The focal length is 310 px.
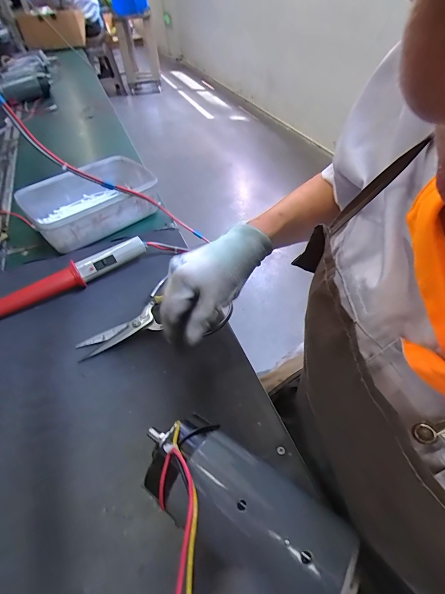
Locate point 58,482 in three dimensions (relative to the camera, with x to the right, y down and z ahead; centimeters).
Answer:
(-15.9, 18.0, 30.0)

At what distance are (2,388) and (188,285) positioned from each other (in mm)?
273

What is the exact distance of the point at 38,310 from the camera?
45.6 centimetres

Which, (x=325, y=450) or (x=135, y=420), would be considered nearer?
(x=325, y=450)

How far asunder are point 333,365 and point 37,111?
154.3 centimetres

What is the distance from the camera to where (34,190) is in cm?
58.4

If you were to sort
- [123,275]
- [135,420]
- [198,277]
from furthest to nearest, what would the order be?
[123,275] > [135,420] > [198,277]

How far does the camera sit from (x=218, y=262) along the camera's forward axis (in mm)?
307

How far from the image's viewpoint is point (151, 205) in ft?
1.946

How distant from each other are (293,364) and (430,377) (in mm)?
315

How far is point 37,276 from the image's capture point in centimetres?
53.0

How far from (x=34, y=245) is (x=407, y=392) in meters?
0.618

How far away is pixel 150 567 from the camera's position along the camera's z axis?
0.256 metres

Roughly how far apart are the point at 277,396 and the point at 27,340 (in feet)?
1.129

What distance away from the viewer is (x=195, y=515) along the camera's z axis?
20.7 cm

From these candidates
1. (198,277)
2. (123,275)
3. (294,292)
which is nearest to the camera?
(198,277)

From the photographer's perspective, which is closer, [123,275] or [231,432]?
[231,432]

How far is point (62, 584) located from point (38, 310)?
32.8cm

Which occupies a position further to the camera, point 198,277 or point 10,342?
point 10,342

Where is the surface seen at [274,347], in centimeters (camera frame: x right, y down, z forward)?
(22.5, 21.9, 133.2)

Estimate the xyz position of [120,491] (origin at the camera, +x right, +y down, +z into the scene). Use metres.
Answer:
(-0.096, 0.185, 0.294)

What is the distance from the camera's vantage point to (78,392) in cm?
36.2

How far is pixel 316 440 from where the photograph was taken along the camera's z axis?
25.8cm
